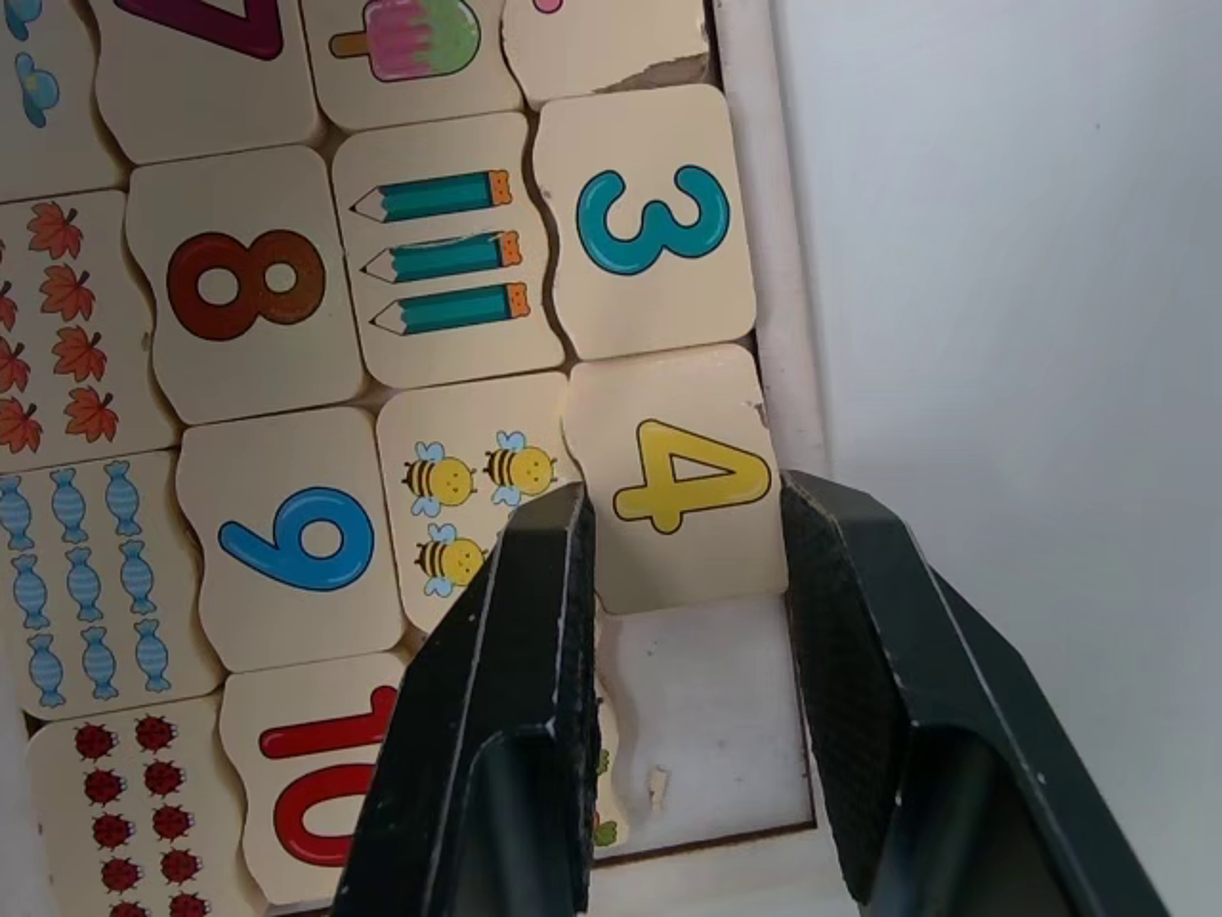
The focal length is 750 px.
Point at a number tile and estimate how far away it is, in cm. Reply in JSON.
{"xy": [277, 491], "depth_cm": 10.5}
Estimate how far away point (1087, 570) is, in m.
0.115
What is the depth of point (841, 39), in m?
0.105
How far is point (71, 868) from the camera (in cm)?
11.0
